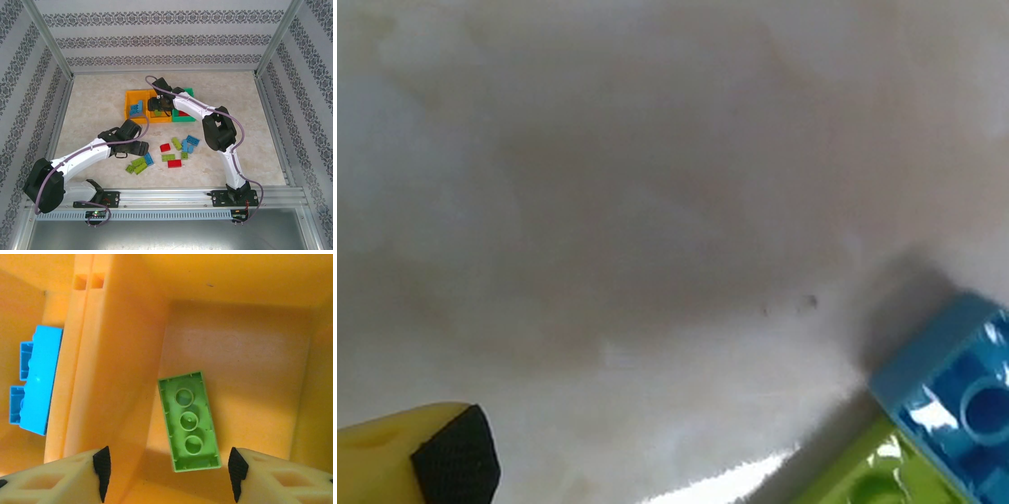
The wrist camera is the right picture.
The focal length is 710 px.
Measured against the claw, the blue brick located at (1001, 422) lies right.
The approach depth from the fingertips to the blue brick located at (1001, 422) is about 0.04 metres.
